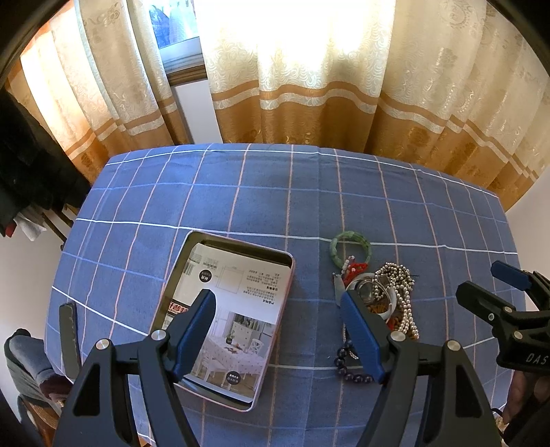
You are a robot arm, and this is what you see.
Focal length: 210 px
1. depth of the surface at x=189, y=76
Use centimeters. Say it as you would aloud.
Fifty-six centimetres
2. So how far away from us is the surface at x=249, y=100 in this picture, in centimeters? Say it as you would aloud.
Sixty-four centimetres
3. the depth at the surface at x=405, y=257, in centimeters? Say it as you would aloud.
Twenty-nine centimetres
